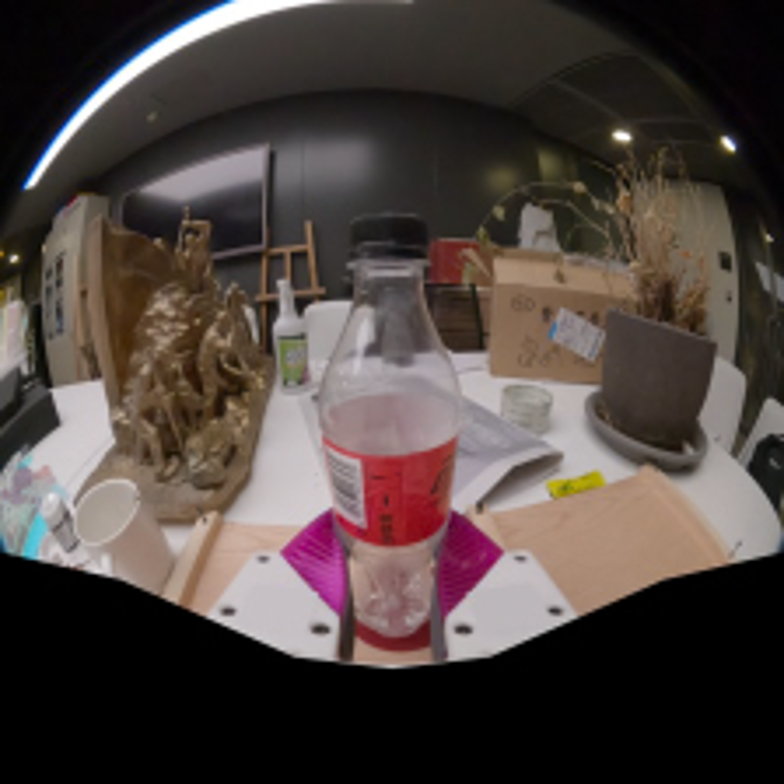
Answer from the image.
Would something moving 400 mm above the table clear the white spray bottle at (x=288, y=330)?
yes
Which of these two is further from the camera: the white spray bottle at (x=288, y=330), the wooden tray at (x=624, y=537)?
the white spray bottle
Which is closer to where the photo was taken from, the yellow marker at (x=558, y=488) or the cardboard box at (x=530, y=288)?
the yellow marker
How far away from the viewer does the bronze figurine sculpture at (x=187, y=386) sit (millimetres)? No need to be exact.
305 mm
